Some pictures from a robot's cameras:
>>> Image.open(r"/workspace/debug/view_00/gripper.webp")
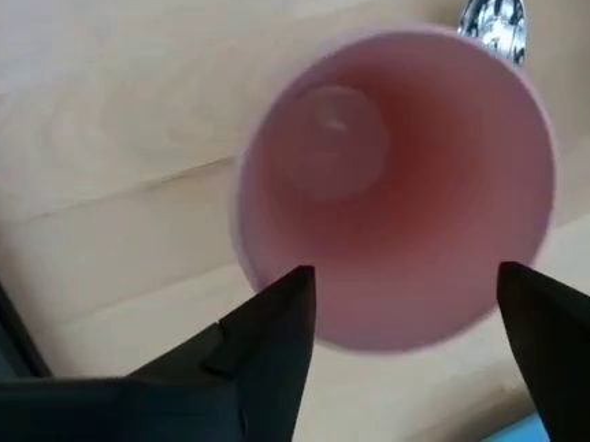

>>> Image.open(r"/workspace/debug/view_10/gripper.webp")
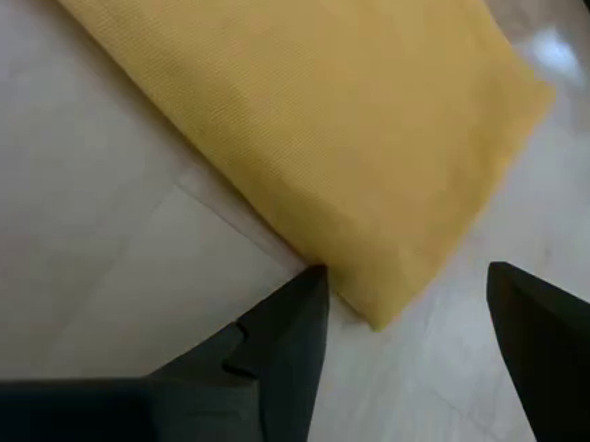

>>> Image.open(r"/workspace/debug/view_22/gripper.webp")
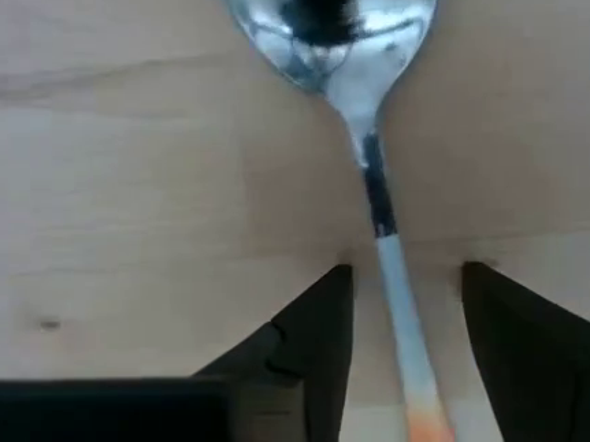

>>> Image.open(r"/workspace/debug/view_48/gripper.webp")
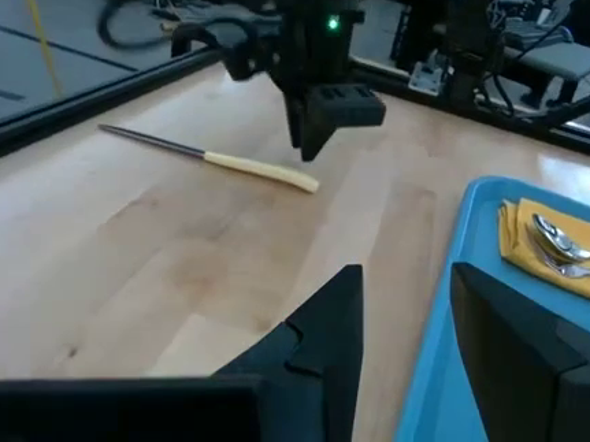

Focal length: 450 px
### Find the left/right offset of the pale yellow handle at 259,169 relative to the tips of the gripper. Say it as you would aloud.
left by ten centimetres

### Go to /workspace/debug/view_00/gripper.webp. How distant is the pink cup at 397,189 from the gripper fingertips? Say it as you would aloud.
eight centimetres

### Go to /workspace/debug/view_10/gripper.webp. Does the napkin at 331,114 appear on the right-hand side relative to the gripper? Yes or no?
no

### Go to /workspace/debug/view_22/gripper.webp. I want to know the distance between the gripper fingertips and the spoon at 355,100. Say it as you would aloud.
four centimetres

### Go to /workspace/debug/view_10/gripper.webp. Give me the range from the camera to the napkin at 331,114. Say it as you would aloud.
twelve centimetres

